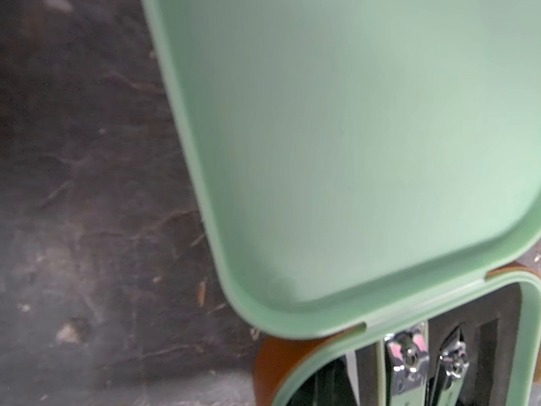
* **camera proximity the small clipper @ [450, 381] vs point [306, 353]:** point [306, 353]
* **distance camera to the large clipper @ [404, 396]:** 104 millimeters
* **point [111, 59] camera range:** 68 millimeters
